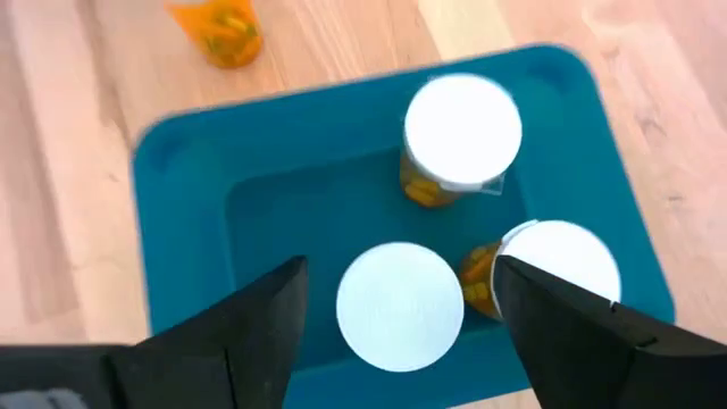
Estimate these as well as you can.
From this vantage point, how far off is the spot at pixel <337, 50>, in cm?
21.9
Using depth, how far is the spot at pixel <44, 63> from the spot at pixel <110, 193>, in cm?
9.2
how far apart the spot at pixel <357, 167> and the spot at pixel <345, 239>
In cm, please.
4.0
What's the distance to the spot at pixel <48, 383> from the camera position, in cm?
3.6
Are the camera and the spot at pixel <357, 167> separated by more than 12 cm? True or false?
true
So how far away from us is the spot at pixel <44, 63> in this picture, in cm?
21.5
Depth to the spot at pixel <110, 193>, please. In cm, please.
20.2
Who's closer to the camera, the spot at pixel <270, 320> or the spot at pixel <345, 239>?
spot at pixel <270, 320>
